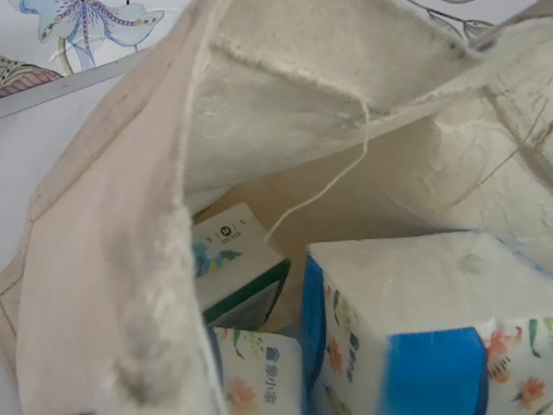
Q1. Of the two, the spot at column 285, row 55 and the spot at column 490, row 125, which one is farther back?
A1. Probably the spot at column 490, row 125.

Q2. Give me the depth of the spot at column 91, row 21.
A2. Looks like 19 in.

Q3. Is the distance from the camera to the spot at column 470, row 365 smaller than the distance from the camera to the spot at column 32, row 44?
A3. yes

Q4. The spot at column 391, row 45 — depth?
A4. Close to 5 in.

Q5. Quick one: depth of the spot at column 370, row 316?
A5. About 8 in from the camera.

